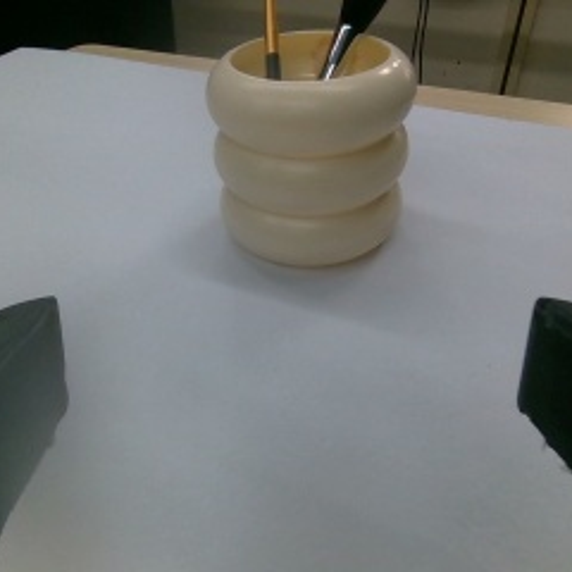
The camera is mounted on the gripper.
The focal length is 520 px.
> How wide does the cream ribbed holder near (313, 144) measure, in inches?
3.7 in
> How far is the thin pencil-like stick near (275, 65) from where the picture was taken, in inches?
10.5 in
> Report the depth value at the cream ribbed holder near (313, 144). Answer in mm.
227 mm
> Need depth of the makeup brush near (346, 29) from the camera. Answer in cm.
26.5 cm
